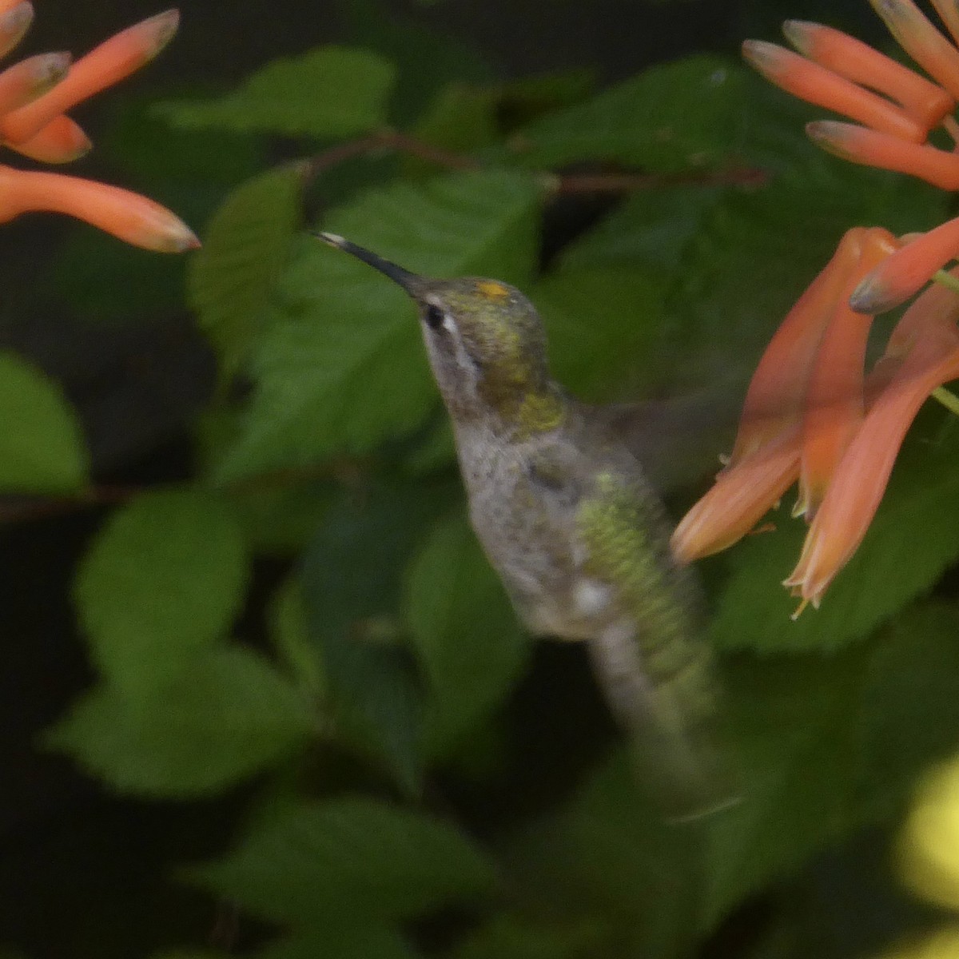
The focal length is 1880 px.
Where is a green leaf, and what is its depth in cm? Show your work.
Position in the image: (371, 320)
Endpoints: (233, 479), (500, 171)
Apparent size = √((500 − 233)² + (479 − 171)²) = 408 px
Physical size ≈ 6.6 cm
Distance = focal length × physical size ÷ apparent size = 1880 × 6.6 ÷ 408 = 30.4 cm
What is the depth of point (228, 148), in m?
0.42
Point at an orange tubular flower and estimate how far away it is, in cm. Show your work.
Position in the image: (793, 406)
Endpoints: (690, 561), (882, 230)
Apparent size = √((882 − 690)² + (561 − 230)²) = 383 px
Physical size ≈ 4.5 cm
Distance = focal length × physical size ÷ apparent size = 1880 × 4.5 ÷ 383 = 22.1 cm
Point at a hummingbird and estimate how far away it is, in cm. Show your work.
Position in the image: (574, 531)
Endpoints: (329, 233), (722, 804)
Apparent size = √((722 − 329)² + (804 − 233)²) = 693 px
Physical size ≈ 9.9 cm
Distance = focal length × physical size ÷ apparent size = 1880 × 9.9 ÷ 693 = 26.9 cm
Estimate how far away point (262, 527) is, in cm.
41.0
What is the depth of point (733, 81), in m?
0.31
